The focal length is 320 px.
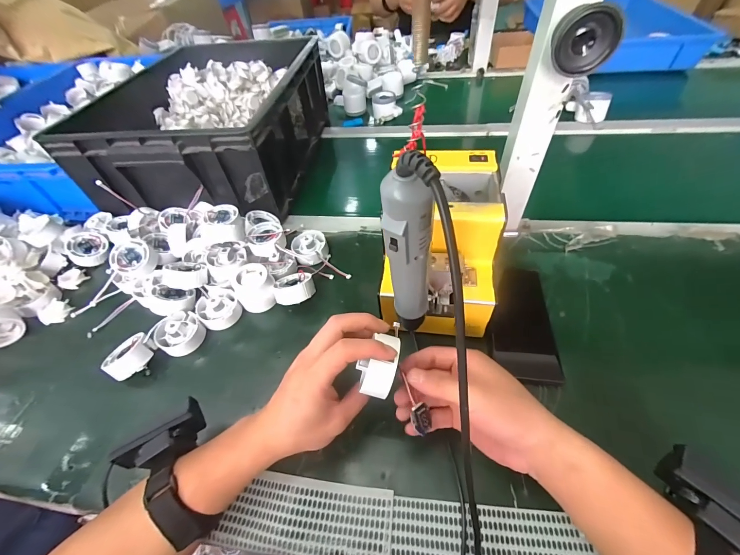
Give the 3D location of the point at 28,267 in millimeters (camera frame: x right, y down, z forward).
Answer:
(-521, -15, 488)

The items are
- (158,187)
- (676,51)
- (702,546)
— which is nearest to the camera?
(702,546)

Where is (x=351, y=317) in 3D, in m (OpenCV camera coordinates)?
(-0.017, 0.036, 0.285)

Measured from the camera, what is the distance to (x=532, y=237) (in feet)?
1.563

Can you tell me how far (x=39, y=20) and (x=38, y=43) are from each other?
2.31 inches

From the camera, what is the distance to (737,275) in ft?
1.359

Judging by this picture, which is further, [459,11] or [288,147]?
[459,11]

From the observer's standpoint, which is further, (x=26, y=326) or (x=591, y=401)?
(x=26, y=326)

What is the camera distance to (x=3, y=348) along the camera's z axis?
17.80 inches

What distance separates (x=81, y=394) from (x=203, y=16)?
6.301ft

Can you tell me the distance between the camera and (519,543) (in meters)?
0.265

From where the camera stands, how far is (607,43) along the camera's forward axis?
0.283 m

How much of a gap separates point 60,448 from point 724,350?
740mm

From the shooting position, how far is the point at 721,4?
1.628m

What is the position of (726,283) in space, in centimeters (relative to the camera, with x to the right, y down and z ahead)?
(45.8, 0.8, 41.1)

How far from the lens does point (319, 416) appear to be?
10.39 inches

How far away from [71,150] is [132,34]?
1.242 m

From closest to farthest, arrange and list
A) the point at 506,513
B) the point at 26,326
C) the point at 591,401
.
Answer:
the point at 506,513
the point at 591,401
the point at 26,326

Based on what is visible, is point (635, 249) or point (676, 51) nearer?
point (635, 249)

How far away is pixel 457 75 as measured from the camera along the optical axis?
956 mm

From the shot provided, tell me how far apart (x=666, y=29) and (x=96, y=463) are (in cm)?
145.9

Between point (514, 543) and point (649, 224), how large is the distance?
0.480m

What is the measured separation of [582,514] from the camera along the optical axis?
0.241m
